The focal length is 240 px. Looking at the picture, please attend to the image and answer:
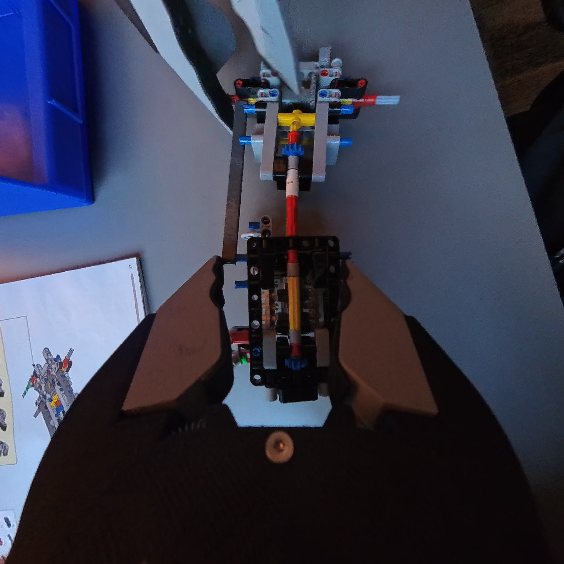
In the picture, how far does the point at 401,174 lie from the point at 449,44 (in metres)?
0.102

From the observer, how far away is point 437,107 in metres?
0.180

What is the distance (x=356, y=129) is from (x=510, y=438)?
0.853 feet

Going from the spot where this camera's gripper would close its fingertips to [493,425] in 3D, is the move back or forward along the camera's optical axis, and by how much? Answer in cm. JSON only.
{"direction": "back", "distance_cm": 9.5}

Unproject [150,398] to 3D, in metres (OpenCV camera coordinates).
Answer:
(-0.035, 0.031, 0.063)

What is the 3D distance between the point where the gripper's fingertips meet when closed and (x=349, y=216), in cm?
7.5

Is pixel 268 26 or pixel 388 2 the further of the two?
pixel 388 2

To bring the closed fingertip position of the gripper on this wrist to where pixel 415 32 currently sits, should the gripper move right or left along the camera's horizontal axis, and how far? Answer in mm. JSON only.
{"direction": "right", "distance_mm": 103}

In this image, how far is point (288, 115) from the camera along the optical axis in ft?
0.482

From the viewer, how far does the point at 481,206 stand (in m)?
0.177

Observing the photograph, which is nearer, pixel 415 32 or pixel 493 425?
pixel 493 425

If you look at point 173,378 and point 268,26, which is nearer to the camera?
point 173,378

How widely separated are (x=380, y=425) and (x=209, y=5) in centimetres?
24.9

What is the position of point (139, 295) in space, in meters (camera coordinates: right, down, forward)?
(-0.123, 0.012, 0.204)

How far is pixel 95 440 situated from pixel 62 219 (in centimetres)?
24.5

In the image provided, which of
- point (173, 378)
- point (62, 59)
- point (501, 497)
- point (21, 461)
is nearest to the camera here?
point (501, 497)

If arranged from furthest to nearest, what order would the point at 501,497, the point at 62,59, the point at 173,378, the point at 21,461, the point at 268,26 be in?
the point at 21,461 > the point at 62,59 > the point at 268,26 > the point at 173,378 > the point at 501,497

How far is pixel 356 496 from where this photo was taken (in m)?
0.043

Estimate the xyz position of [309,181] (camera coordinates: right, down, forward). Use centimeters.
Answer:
(1.7, -6.3, 14.9)

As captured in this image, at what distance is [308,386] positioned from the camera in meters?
0.139

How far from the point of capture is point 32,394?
8.54 inches

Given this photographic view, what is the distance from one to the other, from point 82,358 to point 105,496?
22.4cm

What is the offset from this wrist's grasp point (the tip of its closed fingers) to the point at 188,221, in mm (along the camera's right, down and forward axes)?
(-80, -37, 51)

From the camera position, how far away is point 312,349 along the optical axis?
0.140 meters

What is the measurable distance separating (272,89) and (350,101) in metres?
0.051

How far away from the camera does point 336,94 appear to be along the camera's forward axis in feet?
0.493

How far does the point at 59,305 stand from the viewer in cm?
21.4
